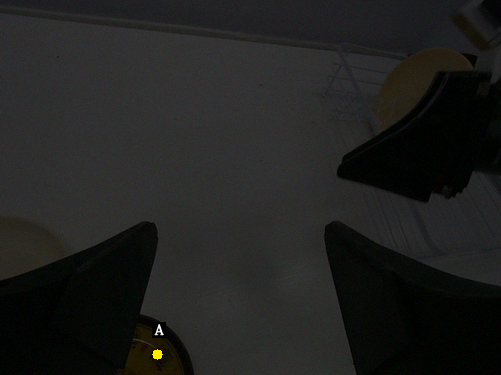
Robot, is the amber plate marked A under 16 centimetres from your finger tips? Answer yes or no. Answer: no
